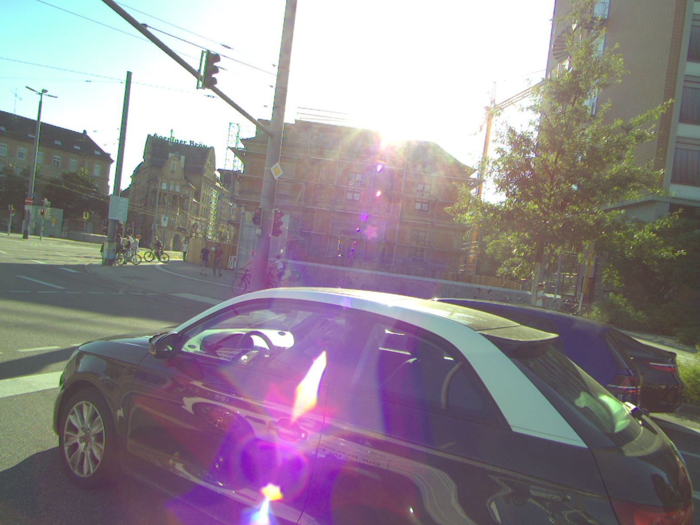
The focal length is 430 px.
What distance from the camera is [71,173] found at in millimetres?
73537

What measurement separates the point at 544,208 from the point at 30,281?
48.4 ft

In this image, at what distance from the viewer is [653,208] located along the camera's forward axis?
2667 centimetres

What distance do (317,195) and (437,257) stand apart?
1178 centimetres

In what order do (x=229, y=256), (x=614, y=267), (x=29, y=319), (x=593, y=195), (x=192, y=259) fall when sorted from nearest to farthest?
1. (x=29, y=319)
2. (x=593, y=195)
3. (x=614, y=267)
4. (x=229, y=256)
5. (x=192, y=259)

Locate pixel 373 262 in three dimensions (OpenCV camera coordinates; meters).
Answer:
(2.05, 0.00, 37.50)

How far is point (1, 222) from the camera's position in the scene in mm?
73692

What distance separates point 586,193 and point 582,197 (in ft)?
0.90

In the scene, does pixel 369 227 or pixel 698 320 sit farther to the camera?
pixel 369 227

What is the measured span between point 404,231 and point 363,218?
3944 mm

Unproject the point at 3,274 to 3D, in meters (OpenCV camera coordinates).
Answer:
(-11.69, 0.37, 14.40)

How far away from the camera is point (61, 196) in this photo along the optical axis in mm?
71475

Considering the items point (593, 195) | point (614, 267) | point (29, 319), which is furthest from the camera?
point (614, 267)

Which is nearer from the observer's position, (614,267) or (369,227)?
(614,267)

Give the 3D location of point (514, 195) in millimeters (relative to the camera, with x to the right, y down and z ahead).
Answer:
(3468, -1356, 9211)

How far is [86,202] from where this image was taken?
3038 inches

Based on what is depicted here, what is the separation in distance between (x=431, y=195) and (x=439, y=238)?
3.74 meters

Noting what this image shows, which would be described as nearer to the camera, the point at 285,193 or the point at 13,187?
the point at 285,193

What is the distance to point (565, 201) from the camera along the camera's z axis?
29.5 ft

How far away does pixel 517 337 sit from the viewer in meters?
1.84

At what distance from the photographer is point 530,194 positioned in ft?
31.3

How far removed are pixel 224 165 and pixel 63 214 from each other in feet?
175

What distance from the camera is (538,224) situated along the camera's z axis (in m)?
9.10
